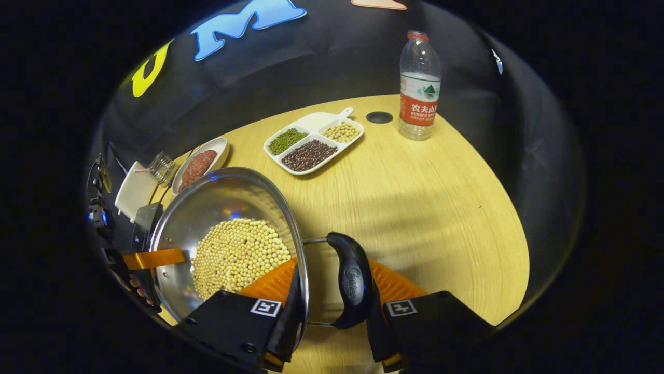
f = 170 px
(1) Please report the distance between the lens and the pot at (218, 200).
Solution: 19.8cm
(2) Identify the one closer to the camera: the surface at (421, 276) or the surface at (265, 250).
Solution: the surface at (421, 276)
(3) Tell me which of the surface at (279, 292) and the surface at (388, 234) is more distant from the lens.
Solution: the surface at (388, 234)
